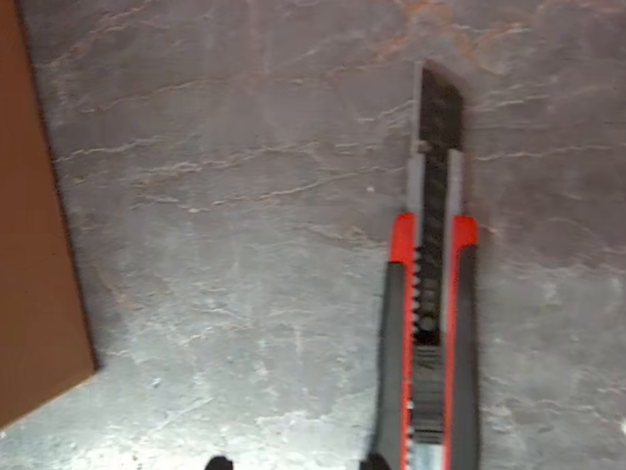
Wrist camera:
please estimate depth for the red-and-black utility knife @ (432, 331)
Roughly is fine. 7 inches
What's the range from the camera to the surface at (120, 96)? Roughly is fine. 8 inches
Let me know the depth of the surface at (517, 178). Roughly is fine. 7 inches
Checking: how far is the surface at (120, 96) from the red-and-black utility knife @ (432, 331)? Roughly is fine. 6 inches
